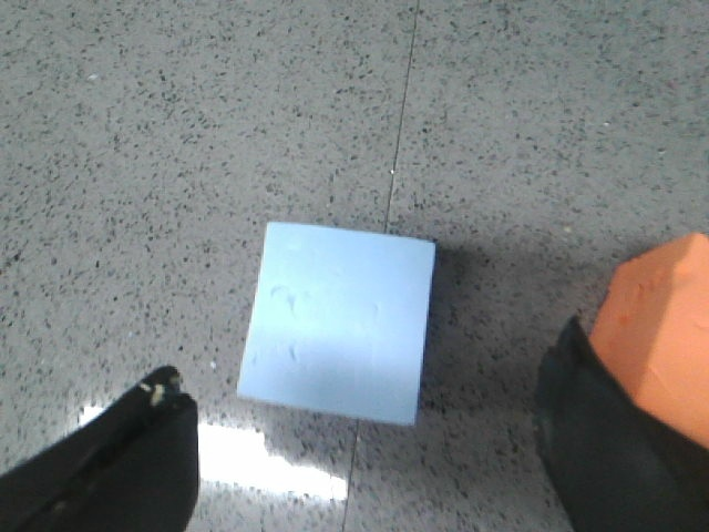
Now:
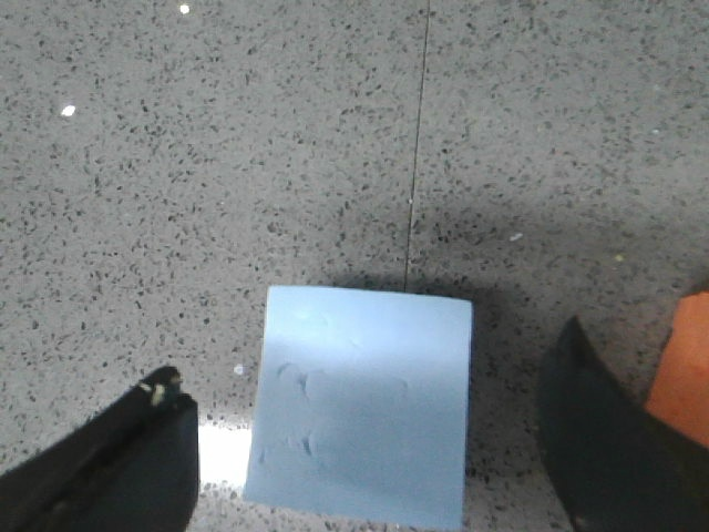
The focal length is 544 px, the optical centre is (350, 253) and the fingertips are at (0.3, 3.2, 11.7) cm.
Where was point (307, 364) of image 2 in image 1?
[296, 286]
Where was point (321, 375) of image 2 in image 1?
[307, 296]
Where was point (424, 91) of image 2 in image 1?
[410, 78]
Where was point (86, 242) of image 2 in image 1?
[104, 191]
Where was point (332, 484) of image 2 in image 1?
[311, 384]
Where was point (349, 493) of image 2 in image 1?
[324, 391]
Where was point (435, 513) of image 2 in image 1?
[394, 408]
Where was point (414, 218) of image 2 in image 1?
[395, 187]
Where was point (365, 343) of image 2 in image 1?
[346, 273]
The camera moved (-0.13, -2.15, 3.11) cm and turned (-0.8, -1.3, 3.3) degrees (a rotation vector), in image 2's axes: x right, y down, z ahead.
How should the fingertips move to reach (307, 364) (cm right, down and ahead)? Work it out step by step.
Match in image 1: (296, 286)
Lens distortion: small
With the camera's turn undone = (296, 286) rotated by (0.8, 1.3, -3.3) degrees = (310, 281)
Disparity in y = 281 - 364 = -83 px
Pixels from centre = 281 - 253 = 28 px
Depth = (focal length * move down - pixels from centre * move ahead) / disparity = (544 * (-2.15) - 28 * 3.11) / (-83) = (-1169.6 - 87.08) / (-83) = -1256.68 / (-83) = 15.1 cm
Right of the camera = (x - centre x) * depth / focal length = (307 - 350) * 15.1 / 544 = -1.2 cm
Down from the camera = (y - centre y) * depth / focal length = (364 - 253) * 15.1 / 544 = 3.1 cm
From the fingertips = (right, down, depth) - fingertips = (-1.2, 3.1, 15.1) - (0.3, 3.2, 11.7) = (-1.5, -0.1, 3.4) cm
Between the fingers? no
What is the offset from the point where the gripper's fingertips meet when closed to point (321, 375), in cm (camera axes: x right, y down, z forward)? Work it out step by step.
Match in image 1: (307, 296)
Lens distortion: small
With the camera's turn undone = (307, 296) rotated by (0.8, 1.3, -3.3) degrees = (322, 290)
Disparity in y = 290 - 375 = -85 px
Pixels from centre = 290 - 253 = 37 px
Depth = (focal length * move down - pixels from centre * move ahead) / disparity = (544 * (-2.15) - 37 * 3.11) / (-85) = (-1169.6 - 115.07) / (-85) = -1284.67 / (-85) = 15.1 cm
Right of the camera = (x - centre x) * depth / focal length = (321 - 350) * 15.1 / 544 = -0.8 cm
Down from the camera = (y - centre y) * depth / focal length = (375 - 253) * 15.1 / 544 = 3.4 cm
From the fingertips = (right, down, depth) - fingertips = (-0.8, 3.4, 15.1) - (0.3, 3.2, 11.7) = (-1.1, 0.2, 3.4) cm
Between the fingers? no
